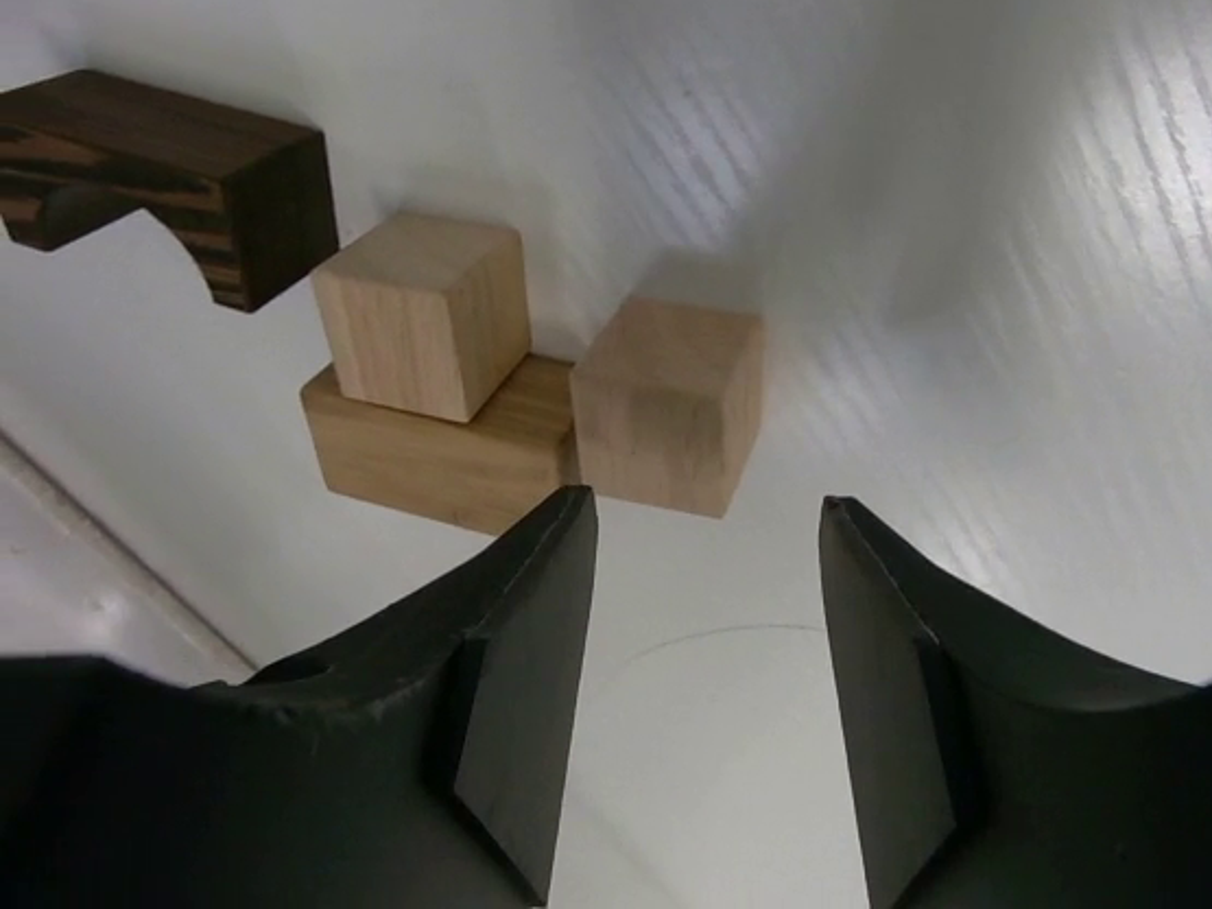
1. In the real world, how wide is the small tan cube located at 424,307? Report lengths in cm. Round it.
4
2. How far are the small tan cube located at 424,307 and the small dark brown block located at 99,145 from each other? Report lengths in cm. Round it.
7
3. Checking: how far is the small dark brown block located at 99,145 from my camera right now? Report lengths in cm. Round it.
16
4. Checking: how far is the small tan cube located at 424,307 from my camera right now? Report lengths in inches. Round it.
6
